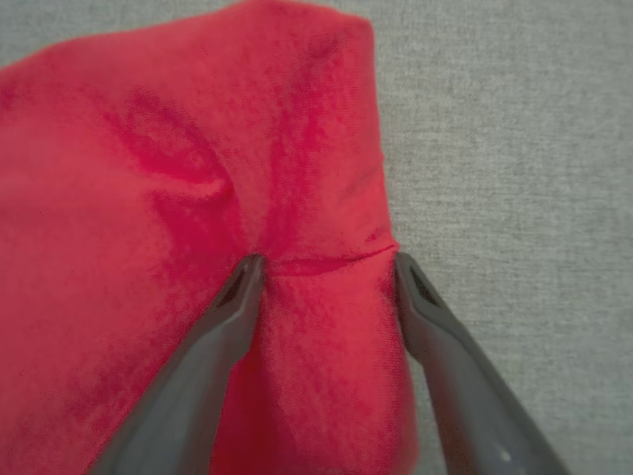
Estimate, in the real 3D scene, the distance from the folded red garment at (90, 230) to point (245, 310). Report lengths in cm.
6.0
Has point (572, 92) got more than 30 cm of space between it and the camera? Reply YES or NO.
NO
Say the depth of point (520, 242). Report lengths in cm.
10.2
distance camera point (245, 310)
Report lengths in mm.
86
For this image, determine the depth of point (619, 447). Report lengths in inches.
3.6
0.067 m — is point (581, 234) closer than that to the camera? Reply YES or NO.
NO
